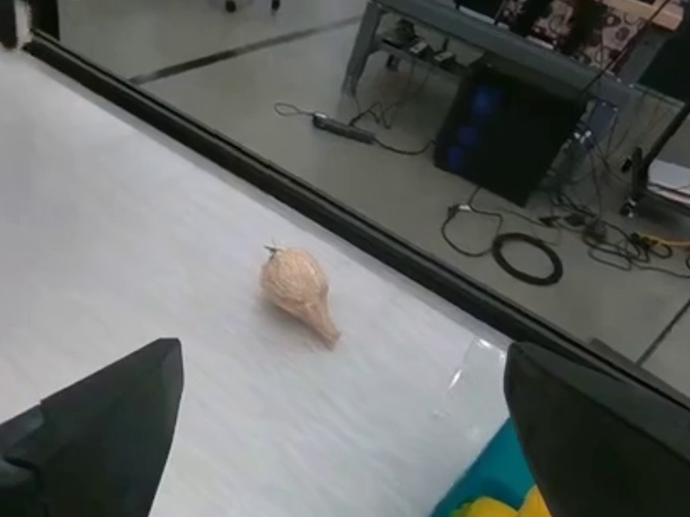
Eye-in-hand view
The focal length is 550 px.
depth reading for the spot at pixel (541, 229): 2.36 m
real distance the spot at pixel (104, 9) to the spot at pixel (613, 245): 2.74 m
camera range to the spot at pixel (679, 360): 1.93 m
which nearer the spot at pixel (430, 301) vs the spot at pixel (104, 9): the spot at pixel (430, 301)
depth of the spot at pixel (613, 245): 2.44 m
